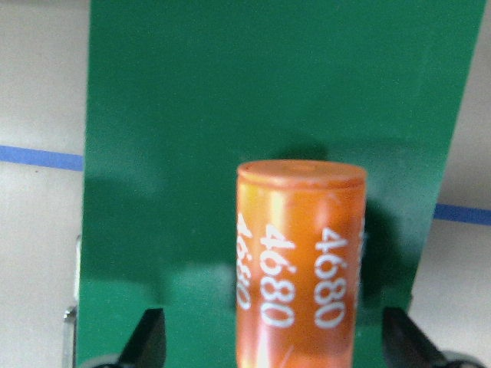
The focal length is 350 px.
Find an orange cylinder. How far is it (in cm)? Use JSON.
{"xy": [300, 261], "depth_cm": 11.5}
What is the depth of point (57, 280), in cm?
23.9
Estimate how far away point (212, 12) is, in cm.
13.6
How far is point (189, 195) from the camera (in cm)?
15.1
